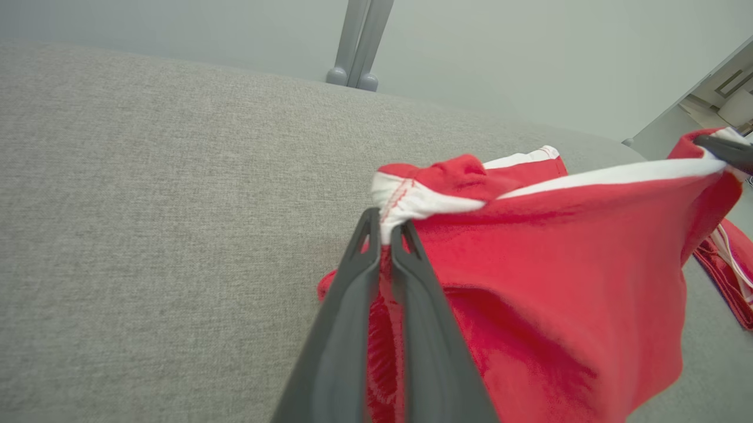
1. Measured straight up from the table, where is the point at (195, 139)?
0.0 inches
